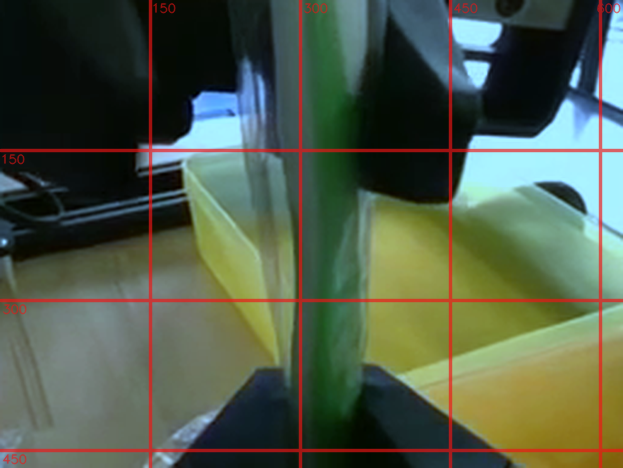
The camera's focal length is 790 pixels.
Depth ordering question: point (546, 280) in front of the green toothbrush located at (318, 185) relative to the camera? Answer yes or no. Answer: no
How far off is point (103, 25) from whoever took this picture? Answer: 7.0cm
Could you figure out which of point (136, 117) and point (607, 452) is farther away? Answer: point (607, 452)
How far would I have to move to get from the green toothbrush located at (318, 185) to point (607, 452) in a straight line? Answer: 35.5cm
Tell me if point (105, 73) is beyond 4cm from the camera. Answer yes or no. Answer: yes
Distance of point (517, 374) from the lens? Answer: 34.9cm
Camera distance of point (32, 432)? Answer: 37.9cm
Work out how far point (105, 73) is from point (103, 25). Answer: 0.6cm
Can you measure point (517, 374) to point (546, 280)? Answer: 15.0cm
